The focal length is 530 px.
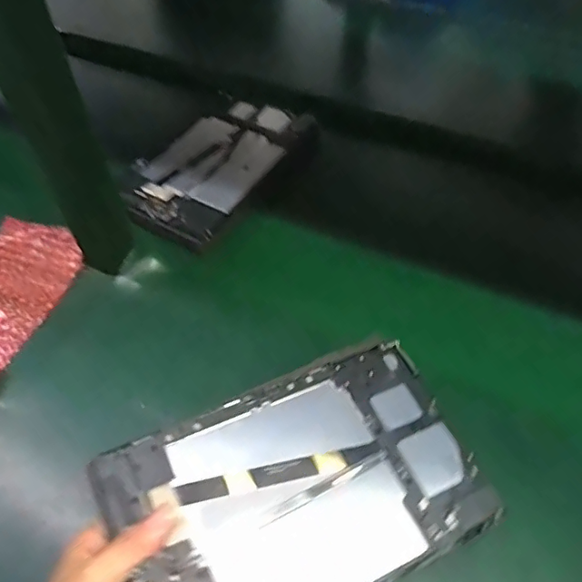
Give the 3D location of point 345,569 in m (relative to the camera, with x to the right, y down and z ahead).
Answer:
(0.033, 0.172, 0.316)

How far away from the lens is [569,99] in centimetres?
93.8

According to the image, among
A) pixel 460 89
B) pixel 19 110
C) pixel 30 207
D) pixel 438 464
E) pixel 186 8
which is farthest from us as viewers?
pixel 186 8

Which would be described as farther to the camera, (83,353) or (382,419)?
(83,353)

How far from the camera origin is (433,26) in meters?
0.942

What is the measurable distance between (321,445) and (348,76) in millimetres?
747

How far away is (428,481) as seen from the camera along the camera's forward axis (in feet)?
1.174

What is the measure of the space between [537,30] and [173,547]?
981 millimetres

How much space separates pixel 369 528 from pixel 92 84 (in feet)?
2.372

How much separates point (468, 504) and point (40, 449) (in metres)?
0.347

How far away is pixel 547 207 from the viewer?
621mm

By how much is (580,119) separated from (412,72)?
298 mm

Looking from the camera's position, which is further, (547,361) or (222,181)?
(222,181)

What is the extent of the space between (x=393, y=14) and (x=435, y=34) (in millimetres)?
78

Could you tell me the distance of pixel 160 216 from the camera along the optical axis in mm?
569

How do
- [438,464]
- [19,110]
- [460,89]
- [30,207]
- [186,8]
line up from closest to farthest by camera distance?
1. [438,464]
2. [19,110]
3. [30,207]
4. [460,89]
5. [186,8]

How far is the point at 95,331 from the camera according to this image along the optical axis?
50.6 centimetres

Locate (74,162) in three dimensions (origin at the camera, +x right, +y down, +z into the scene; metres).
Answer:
(-0.270, -0.159, 0.672)

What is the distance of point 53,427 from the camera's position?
456 mm

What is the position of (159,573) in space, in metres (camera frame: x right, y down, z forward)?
(-0.078, 0.167, 0.301)

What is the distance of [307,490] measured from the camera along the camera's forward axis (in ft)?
1.125

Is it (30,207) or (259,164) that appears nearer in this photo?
(259,164)

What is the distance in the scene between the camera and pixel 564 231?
60.5 centimetres
